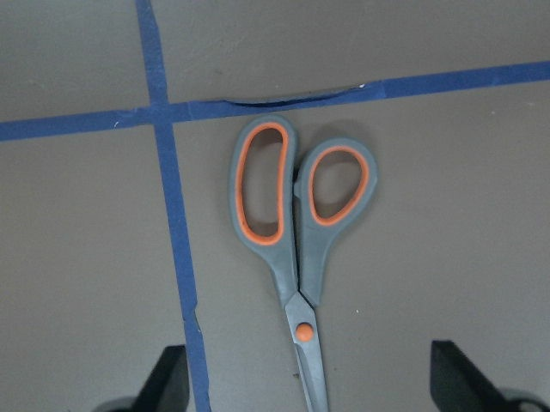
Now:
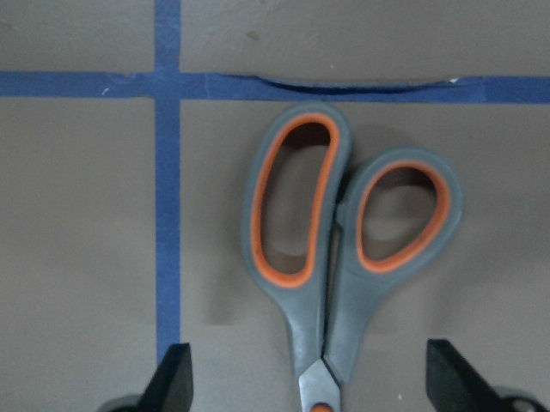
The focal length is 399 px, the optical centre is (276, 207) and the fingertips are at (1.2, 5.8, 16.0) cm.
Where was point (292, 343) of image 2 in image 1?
[276, 283]
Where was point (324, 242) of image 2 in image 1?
[288, 210]
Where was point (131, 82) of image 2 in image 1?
[135, 115]
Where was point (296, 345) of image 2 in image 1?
[279, 284]
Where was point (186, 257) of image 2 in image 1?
[192, 235]
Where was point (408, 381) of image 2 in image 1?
[362, 299]
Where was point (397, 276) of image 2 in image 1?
[341, 226]
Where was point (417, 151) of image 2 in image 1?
[342, 139]
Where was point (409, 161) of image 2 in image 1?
[338, 147]
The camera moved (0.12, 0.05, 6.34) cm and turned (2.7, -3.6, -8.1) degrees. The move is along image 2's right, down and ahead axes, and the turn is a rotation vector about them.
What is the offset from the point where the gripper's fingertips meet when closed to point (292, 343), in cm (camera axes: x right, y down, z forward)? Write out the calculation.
Match in image 1: (276, 283)
Lens distortion: small
Corrected for the turn = (276, 283) rotated by (-2.7, 3.6, 8.1) degrees = (289, 304)
Parallax in y = 304 - 343 = -39 px
Pixels from centre = 304 - 207 = 97 px
Depth = (focal length * move down - pixels from centre * move ahead) / parallax = (399 * 0.05 - 97 * 6.34) / (-39) = (19.95 - 614.98) / (-39) = -595.03 / (-39) = 15.3 cm
Right of the camera = (x - centre x) * depth / focal length = (292 - 276) * 15.3 / 399 = 0.6 cm
Down from the camera = (y - centre y) * depth / focal length = (343 - 207) * 15.3 / 399 = 5.2 cm
Offset = (right, down, depth) - fingertips = (0.6, 5.2, 15.3) - (1.2, 5.8, 16.0) = (-0.6, -0.6, -0.7) cm
Between the fingers? yes
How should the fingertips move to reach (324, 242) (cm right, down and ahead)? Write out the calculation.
Match in image 1: (288, 210)
Lens distortion: small, but there's too little parallax to triangulate reliably
Estimated depth ~ 14.7 cm
Right of the camera = (x - centre x) * depth / focal length = (324 - 276) * 14.7 / 399 = 1.8 cm
Down from the camera = (y - centre y) * depth / focal length = (242 - 207) * 14.7 / 399 = 1.3 cm
Offset = (right, down, depth) - fingertips = (1.8, 1.3, 14.7) - (1.2, 5.8, 16.0) = (0.6, -4.5, -1.3) cm
Between the fingers? no
